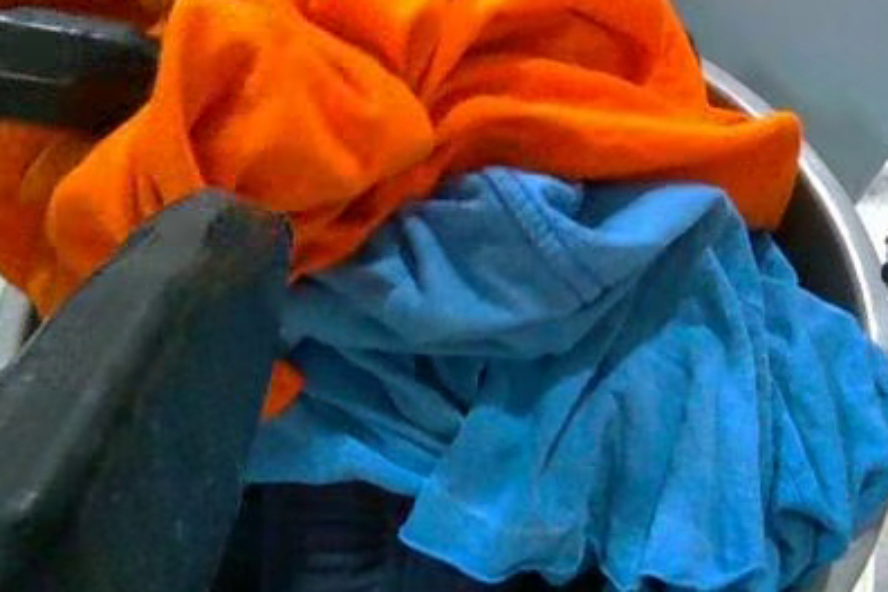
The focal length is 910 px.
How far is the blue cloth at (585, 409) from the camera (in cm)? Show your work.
True size: about 12.2 cm
Edges: (499, 579), (700, 186)
Size in the image = sqrt((700 - 499)^2 + (579 - 186)^2) = 441 px
Distance from the camera = focal length * true size / size in the image = 910 * 12.2 / 441 = 25.2 cm
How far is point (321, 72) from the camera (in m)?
0.202
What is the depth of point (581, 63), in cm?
26.9
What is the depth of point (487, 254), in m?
0.240
